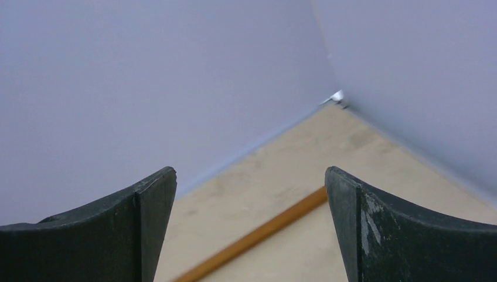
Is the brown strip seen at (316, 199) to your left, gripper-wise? no
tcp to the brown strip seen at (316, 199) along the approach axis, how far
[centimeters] Around 10.6 centimeters to go.
